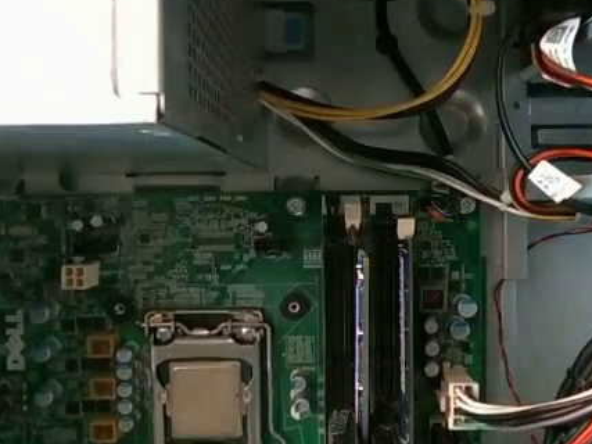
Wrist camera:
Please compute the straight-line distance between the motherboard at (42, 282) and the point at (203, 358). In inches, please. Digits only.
3.0
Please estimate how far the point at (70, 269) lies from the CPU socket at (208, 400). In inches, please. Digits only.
3.1
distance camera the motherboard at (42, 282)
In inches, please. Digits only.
9.5
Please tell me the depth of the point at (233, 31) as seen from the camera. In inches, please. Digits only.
6.6
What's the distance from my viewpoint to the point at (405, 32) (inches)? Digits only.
9.4
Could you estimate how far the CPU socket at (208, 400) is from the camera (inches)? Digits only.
9.2
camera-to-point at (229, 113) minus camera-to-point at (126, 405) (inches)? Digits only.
-3.0
